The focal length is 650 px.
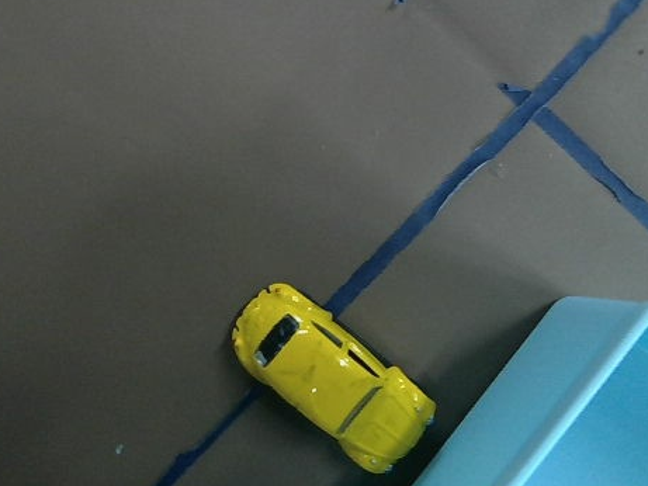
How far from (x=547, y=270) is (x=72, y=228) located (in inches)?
9.58

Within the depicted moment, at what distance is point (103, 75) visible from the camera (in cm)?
32.9

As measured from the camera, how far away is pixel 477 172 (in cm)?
32.9

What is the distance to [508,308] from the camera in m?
0.331

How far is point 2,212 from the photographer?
33.4cm

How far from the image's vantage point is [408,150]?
1.079ft

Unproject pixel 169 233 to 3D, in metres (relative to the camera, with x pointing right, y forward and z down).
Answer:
(-0.079, 0.333, -0.005)

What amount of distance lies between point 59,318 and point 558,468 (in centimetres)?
26.7

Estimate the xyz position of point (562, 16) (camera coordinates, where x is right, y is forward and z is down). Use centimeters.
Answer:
(12.0, 32.4, -11.4)

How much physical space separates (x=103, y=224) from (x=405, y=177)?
0.157 metres

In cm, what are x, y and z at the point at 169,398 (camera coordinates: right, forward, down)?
(-8.0, 33.7, 8.0)

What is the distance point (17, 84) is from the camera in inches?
13.00

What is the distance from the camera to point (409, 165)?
32.9 cm

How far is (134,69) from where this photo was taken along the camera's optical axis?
0.329m

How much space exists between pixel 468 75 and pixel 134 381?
0.232 metres

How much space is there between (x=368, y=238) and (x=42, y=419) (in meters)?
0.193

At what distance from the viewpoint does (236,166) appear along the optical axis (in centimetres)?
33.0

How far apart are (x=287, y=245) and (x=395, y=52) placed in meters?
0.112
